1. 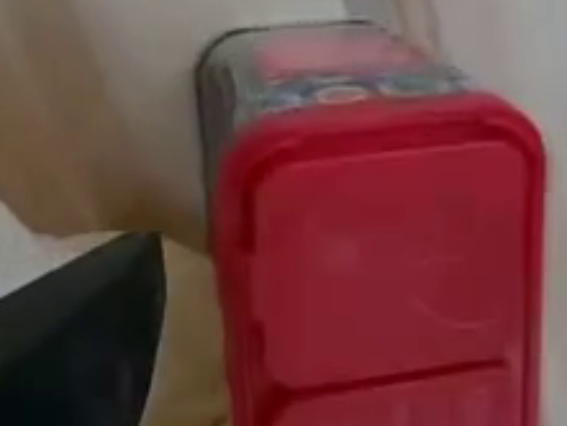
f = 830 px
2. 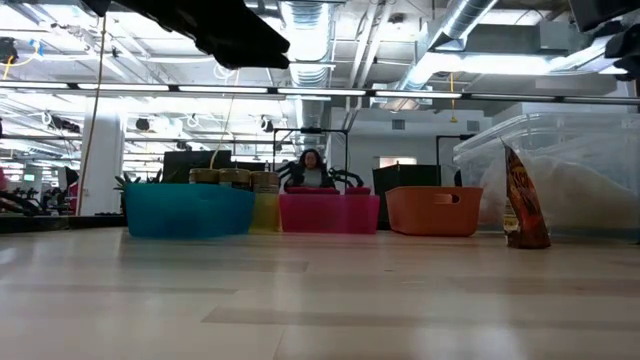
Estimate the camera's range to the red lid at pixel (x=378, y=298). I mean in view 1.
105 millimeters.
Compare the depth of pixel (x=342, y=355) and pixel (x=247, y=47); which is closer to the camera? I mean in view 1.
Pixel (x=342, y=355).
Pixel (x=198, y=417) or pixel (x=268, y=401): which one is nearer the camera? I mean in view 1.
Pixel (x=268, y=401).
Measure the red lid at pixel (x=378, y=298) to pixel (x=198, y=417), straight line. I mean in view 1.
66 millimeters.
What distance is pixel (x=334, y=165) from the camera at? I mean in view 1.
98 millimeters.
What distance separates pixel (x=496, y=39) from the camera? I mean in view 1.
181 millimeters.
